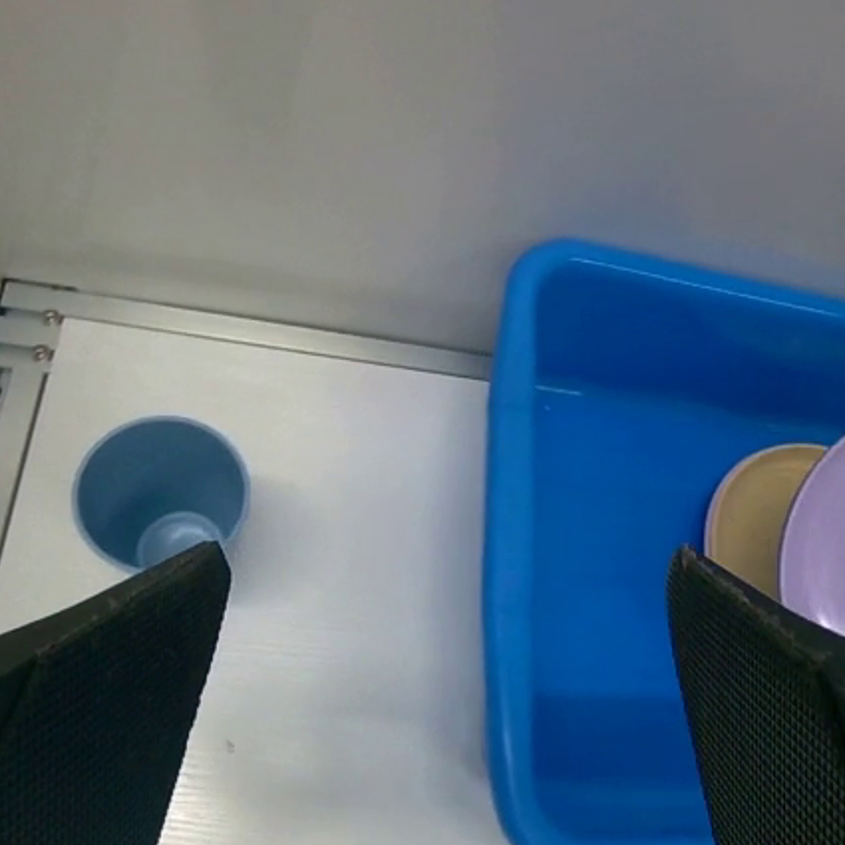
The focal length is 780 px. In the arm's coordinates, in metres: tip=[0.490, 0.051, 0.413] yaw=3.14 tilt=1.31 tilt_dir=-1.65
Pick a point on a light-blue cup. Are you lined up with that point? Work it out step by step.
Light-blue cup: at (162, 486)
Going straight down, the gripper lands at: (304, 738)
Gap right in the image: about -0.103 m
Gap up in the image: about 0.140 m
Image right, in the arm's axes = (cos(yaw), sin(yaw)) = (cos(3.14), sin(3.14)) = (-1.000, 0.002)
Image up, in the arm's axes = (-sin(yaw), cos(yaw)) = (-0.002, -1.000)
Move = gap right * image right + gap up * image up = -0.103 * (-1.000, 0.002) + 0.140 * (-0.002, -1.000) = (0.103, -0.140) m
Goal = tip + move = (0.490, 0.051) + (0.103, -0.140) = (0.593, -0.089) m
Distance to move = sqrt(0.103^2 + (-0.140)^2) = 0.174 m
Lined up (within 0.02 m)? 0.174 >= 0.02, so no
